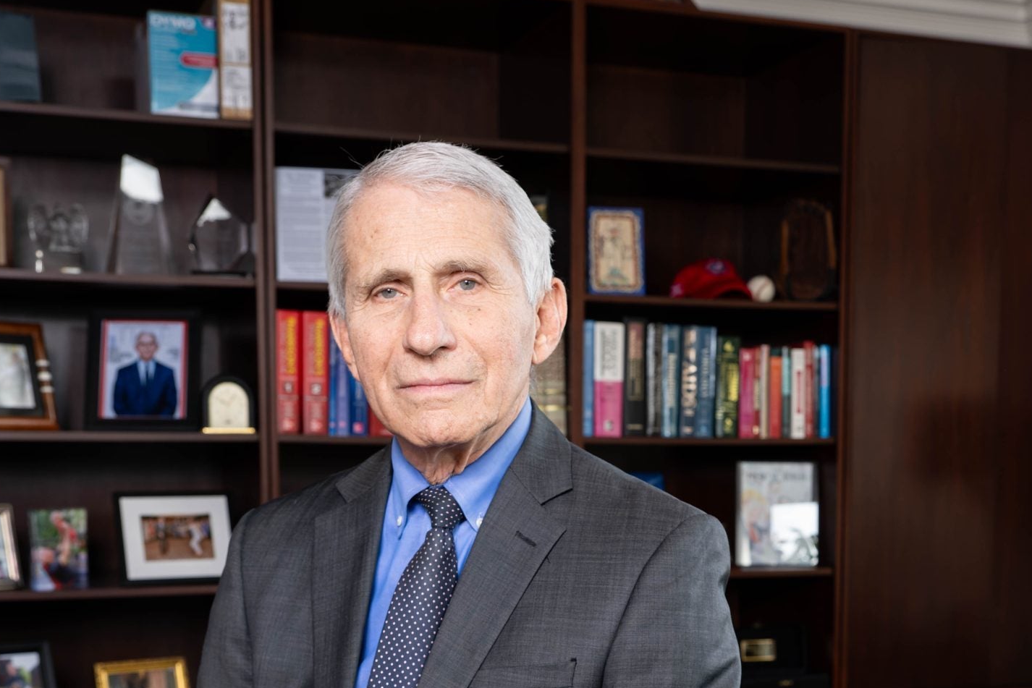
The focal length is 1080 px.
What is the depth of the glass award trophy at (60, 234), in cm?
269.7
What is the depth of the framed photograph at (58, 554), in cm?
272.3
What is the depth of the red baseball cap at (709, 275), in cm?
305.7
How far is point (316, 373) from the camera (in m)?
2.775
